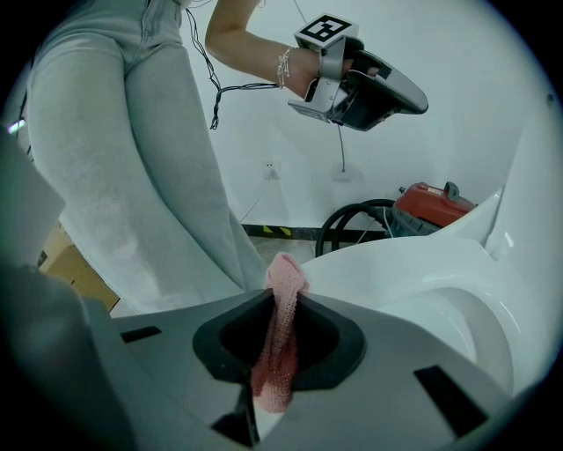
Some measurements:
**closer to camera: the pink cloth at x=280, y=339 or the spot at pixel x=284, y=247?**
The closer one is the pink cloth at x=280, y=339.

**closer to camera: the spot at pixel x=294, y=141 or the spot at pixel x=322, y=231?**
The closer one is the spot at pixel x=294, y=141.

**closer to camera: the spot at pixel x=376, y=301 or the spot at pixel x=314, y=179?**
The closer one is the spot at pixel x=376, y=301.

